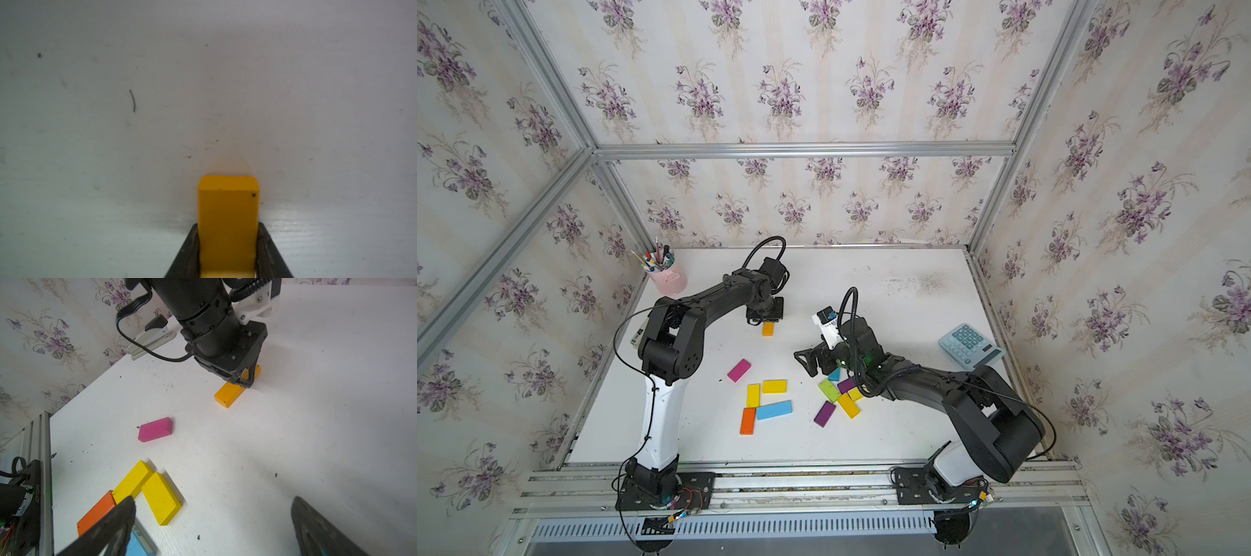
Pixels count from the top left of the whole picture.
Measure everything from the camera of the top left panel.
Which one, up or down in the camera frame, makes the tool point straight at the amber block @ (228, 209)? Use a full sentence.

For the jaws to point directly at the amber block @ (228, 209), the camera frame direction is up.

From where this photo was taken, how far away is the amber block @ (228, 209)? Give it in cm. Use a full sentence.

The estimated depth of the amber block @ (228, 209) from the camera is 7.6 cm.

